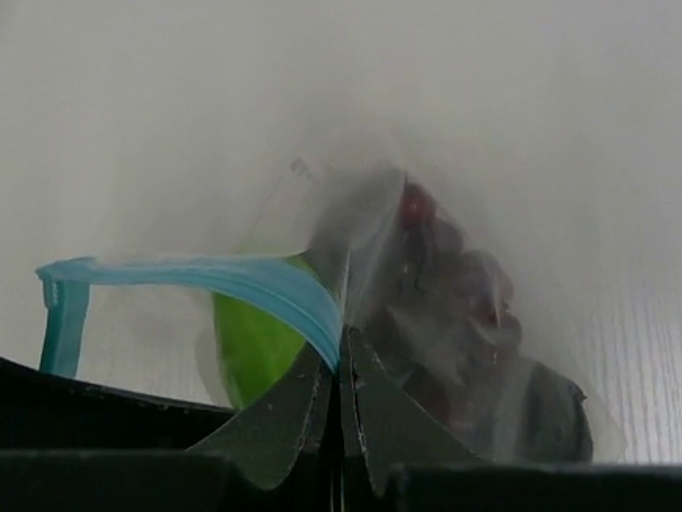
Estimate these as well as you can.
### What's the depth of point (x=598, y=313) in this frame? Tell me briefly.
That's 277 mm.

### How distant is point (x=673, y=296) from point (x=598, y=313)? Tell me briefly.
Around 33 mm.

### Distance of point (x=208, y=364) from the lens? Tell me briefly.
Its depth is about 314 mm.

### Along the viewing direction, how far away is point (x=673, y=296)? Tell me briefly.
270 mm from the camera.

### Say the depth of point (x=30, y=334). Tell me briefly.
Approximately 346 mm.

### camera to point (x=373, y=124) distance pls
Tell me briefly.
That's 318 mm.

### How far from the camera would you say point (x=136, y=426) is? Tell me briefly.
146 mm from the camera.

### Estimate how far from the lens point (x=526, y=202) is. Tell me briefly.
That's 293 mm.

